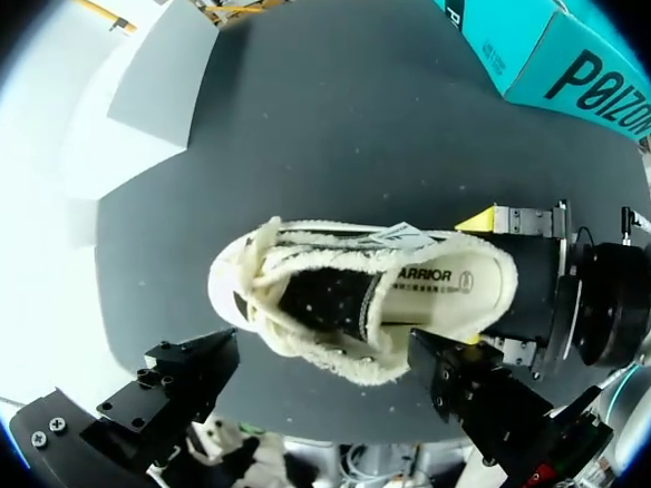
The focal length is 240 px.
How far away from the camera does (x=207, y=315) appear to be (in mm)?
254

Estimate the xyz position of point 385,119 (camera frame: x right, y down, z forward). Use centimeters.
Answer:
(6.0, -12.4, 20.7)

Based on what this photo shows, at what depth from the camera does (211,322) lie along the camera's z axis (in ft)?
0.828

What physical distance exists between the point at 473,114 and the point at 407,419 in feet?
1.083

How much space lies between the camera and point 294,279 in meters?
0.159

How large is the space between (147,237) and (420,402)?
0.425 meters

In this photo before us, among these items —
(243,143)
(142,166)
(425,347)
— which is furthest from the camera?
(142,166)

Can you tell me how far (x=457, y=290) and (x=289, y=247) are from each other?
0.433 feet

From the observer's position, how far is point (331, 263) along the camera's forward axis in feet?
0.388

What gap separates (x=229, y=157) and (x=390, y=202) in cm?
19.1

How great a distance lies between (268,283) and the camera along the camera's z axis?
14.5cm

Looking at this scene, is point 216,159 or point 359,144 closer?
point 359,144

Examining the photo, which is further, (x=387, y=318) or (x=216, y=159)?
(x=216, y=159)

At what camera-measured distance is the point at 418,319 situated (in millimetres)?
167

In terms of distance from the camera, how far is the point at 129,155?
0.751 ft

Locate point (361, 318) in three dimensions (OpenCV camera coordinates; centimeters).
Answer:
(2.0, 4.0, 12.3)

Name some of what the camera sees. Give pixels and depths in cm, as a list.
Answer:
- black table (327, 110): 22.3 cm
- tongue (327, 308): 14.2 cm

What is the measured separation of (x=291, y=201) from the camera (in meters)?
0.229
